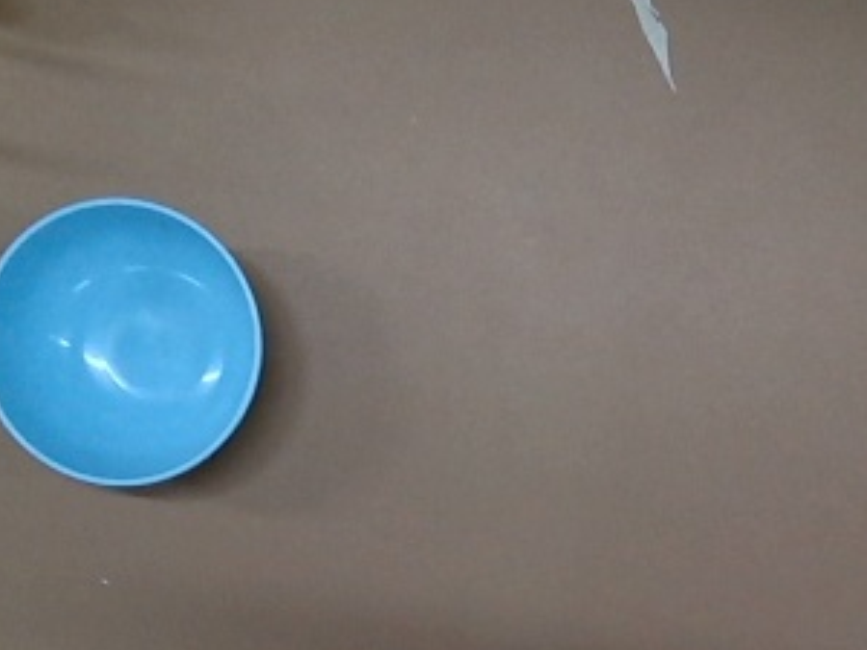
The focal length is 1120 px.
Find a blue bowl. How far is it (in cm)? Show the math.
Pixel: (122, 342)
Opposite edges: (119, 200), (119, 483)
Apparent size = 483 - 200 = 283 px
True size ~ 13.4 cm
Depth = focal length * true size / apparent size = 1120 * 13.4 / 283 = 53.0 cm
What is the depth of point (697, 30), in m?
0.564
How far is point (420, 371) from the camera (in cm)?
57.3
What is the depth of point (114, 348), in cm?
55.8
